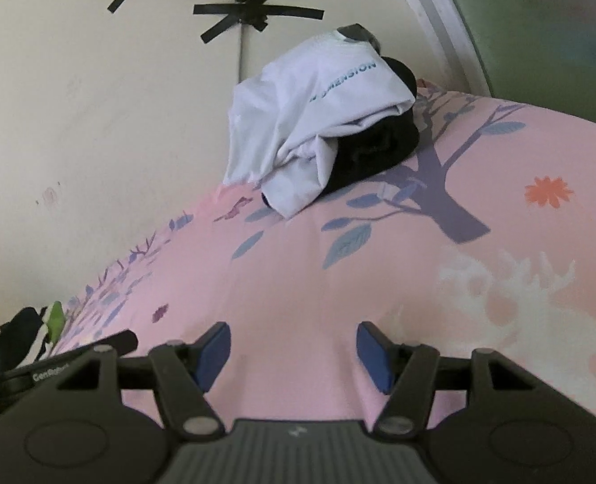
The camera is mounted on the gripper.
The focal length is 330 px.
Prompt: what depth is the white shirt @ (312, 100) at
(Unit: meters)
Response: Depth: 0.306 meters.

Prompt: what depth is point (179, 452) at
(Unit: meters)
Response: Depth: 0.046 meters.

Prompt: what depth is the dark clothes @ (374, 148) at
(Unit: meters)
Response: Depth: 0.287 meters.

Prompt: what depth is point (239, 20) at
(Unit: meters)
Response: Depth: 0.433 meters.

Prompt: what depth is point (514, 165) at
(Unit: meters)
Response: Depth: 0.194 meters.

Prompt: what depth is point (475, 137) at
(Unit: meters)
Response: Depth: 0.250 meters.

